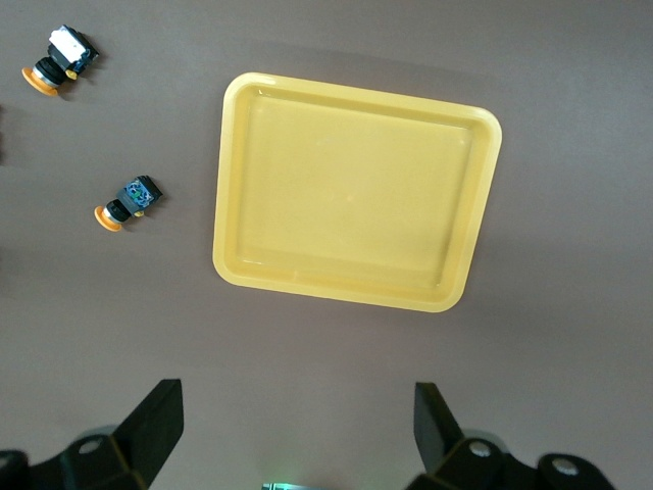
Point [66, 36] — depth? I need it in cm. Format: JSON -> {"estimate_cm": 43.6}
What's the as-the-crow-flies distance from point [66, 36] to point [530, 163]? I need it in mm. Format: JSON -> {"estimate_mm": 567}
